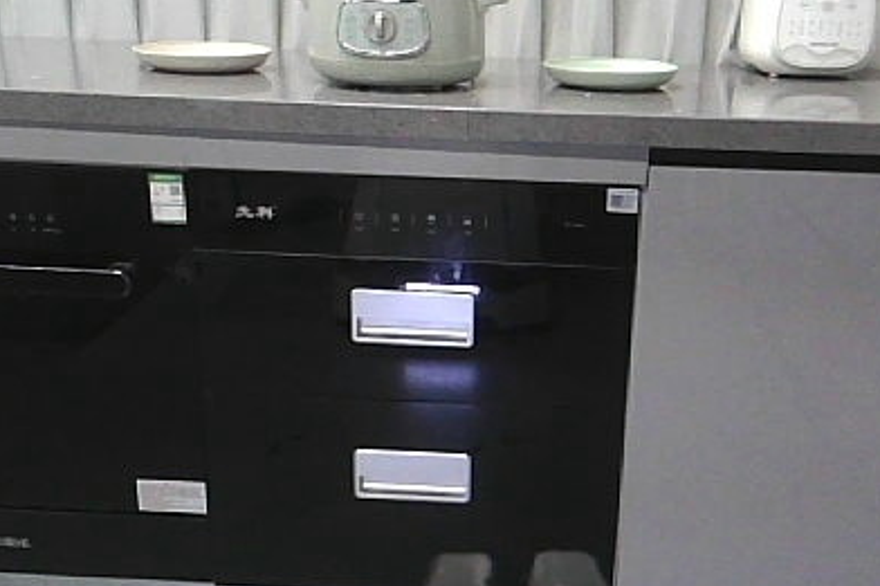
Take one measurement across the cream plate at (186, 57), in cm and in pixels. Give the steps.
True size ≈ 17.6 cm
Endpoints: (138, 57), (266, 57)
Size in pixels = 266 - 138 = 128 px
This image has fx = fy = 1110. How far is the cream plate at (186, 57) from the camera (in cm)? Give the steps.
Depth = focal length * true size / size in pixels = 1110 * 17.6 / 128 = 152.6 cm
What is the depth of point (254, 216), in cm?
144.7
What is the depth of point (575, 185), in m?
1.411
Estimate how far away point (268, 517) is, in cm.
161.6
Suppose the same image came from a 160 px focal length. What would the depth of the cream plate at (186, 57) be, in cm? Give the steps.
Depth = focal length * true size / size in pixels = 160 * 17.6 / 128 = 22.0 cm
